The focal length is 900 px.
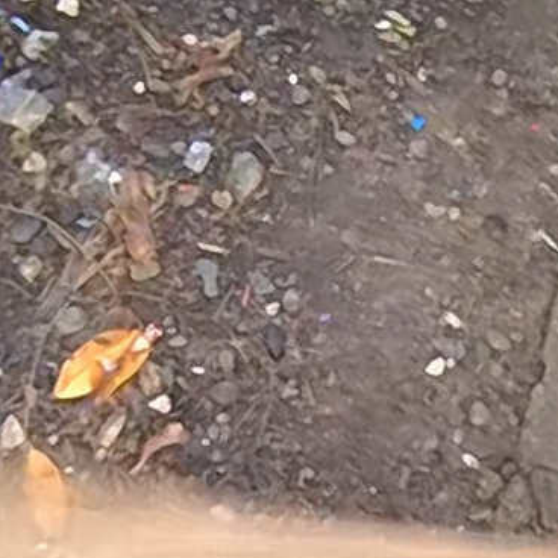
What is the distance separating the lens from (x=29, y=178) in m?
1.209

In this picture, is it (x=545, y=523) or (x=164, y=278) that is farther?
(x=164, y=278)

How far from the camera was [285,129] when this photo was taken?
1210mm

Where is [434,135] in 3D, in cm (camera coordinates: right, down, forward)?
(20.9, -19.3, 120.6)

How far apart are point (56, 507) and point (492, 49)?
32.43 inches

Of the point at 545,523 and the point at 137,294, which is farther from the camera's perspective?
the point at 137,294

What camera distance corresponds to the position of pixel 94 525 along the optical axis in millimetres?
1095

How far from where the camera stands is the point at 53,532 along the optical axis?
109.4cm

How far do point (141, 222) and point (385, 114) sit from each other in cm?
35.9

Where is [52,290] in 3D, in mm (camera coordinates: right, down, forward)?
(-293, 14, 1172)

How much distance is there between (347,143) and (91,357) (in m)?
0.435

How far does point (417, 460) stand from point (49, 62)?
0.726 metres

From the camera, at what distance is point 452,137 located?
120.3 centimetres

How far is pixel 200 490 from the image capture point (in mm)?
1097

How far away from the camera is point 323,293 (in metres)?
1.160

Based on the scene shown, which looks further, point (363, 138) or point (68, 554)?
point (363, 138)

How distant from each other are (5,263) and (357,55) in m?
0.554

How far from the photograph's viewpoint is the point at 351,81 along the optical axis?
1231 mm

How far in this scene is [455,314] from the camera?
3.722ft

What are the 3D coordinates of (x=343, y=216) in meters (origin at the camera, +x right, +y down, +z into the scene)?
(0.084, -0.083, 1.180)

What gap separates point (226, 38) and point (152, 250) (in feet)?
1.063
